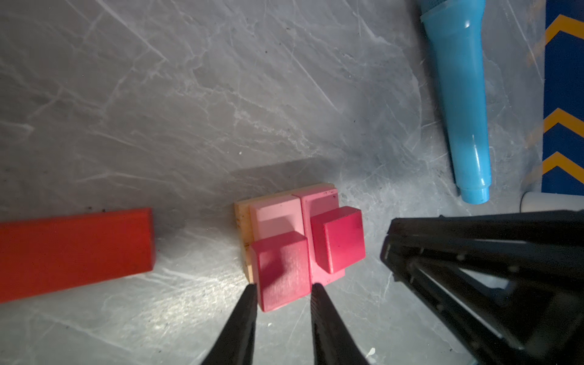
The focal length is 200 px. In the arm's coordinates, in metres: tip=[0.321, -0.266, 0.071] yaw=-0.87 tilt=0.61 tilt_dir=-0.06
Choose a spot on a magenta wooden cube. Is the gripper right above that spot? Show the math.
Magenta wooden cube: at (280, 264)
Where the gripper would land: (272, 284)
Error right in the picture: about 0.005 m
Error up in the picture: about 0.009 m
Picture right, in the arm's axes = (cos(yaw), sin(yaw)) = (cos(-0.87), sin(-0.87)) = (0.645, -0.764)
Picture up, in the arm's axes = (-sin(yaw), cos(yaw)) = (0.764, 0.645)
Move = error right * picture right + error up * picture up = 0.005 * (0.645, -0.764) + 0.009 * (0.764, 0.645) = (0.010, 0.002) m
Goal = tip + move = (0.321, -0.266) + (0.010, 0.002) = (0.331, -0.264) m
Distance to move = sqrt(0.010^2 + 0.002^2) = 0.010 m
Lined up (within 0.02 m)? 0.010 < 0.02, so yes
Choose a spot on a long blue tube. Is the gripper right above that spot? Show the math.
Long blue tube: at (451, 18)
Where the gripper would land: (272, 284)
Error right in the picture: about 0.178 m
Error up in the picture: about 0.183 m
Picture right, in the arm's axes = (cos(yaw), sin(yaw)) = (cos(-0.87), sin(-0.87)) = (0.645, -0.764)
Picture up, in the arm's axes = (-sin(yaw), cos(yaw)) = (0.764, 0.645)
Move = error right * picture right + error up * picture up = 0.178 * (0.645, -0.764) + 0.183 * (0.764, 0.645) = (0.255, -0.018) m
Goal = tip + move = (0.321, -0.266) + (0.255, -0.018) = (0.576, -0.284) m
Distance to move = sqrt(0.255^2 + (-0.018)^2) = 0.256 m
Lined up (within 0.02 m)? 0.256 >= 0.02, so no
